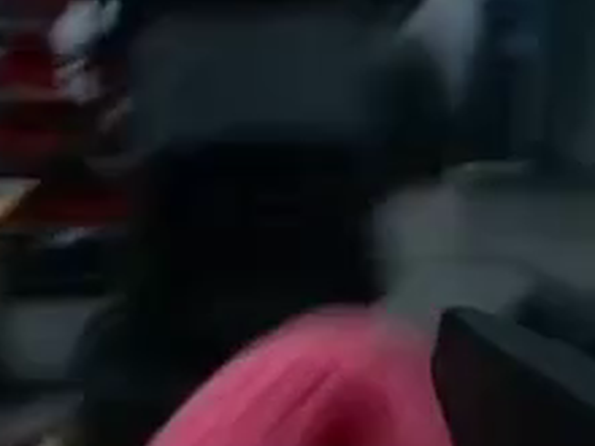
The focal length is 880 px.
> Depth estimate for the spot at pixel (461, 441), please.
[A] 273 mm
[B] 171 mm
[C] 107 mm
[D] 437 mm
C
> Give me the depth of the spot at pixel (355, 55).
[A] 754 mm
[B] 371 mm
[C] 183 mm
C
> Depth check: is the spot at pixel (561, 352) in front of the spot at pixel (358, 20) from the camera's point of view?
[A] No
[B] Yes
B
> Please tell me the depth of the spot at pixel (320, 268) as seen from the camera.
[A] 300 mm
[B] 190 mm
B
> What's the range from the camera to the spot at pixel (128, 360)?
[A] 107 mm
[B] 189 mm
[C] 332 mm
B
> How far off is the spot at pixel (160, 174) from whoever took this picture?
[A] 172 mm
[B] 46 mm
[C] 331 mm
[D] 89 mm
A
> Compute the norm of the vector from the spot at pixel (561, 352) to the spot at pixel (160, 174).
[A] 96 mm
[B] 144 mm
A
